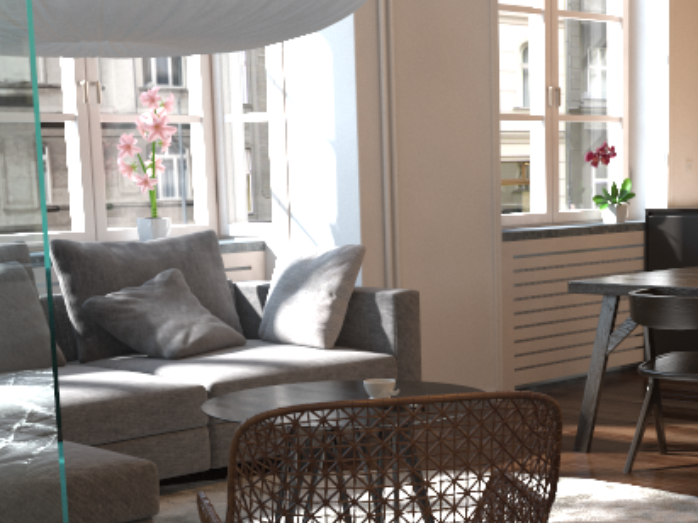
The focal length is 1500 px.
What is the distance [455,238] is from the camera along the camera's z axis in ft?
23.1

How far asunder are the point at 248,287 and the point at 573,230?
1.94 m

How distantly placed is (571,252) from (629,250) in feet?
1.12

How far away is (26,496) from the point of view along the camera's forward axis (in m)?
2.23

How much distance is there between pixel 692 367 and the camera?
541cm

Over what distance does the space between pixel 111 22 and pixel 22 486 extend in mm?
1557

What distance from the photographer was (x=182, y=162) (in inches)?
2176

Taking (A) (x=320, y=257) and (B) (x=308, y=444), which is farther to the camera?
(A) (x=320, y=257)

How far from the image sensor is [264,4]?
11.7 feet

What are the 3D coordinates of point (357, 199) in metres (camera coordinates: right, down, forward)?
(0.04, -0.26, 6.62)

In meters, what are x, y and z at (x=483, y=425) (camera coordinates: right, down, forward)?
(0.26, 0.31, 2.86)

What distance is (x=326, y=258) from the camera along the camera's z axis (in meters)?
6.10

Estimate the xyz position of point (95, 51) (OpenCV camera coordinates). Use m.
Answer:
(-0.67, -0.55, 4.17)

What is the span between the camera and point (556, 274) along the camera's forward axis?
7.59m

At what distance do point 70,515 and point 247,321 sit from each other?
2912 millimetres

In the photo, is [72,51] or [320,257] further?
[320,257]

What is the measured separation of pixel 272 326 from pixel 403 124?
121cm

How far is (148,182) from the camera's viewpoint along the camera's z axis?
6776 mm

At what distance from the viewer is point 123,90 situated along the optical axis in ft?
180

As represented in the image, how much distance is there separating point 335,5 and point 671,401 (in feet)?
12.7
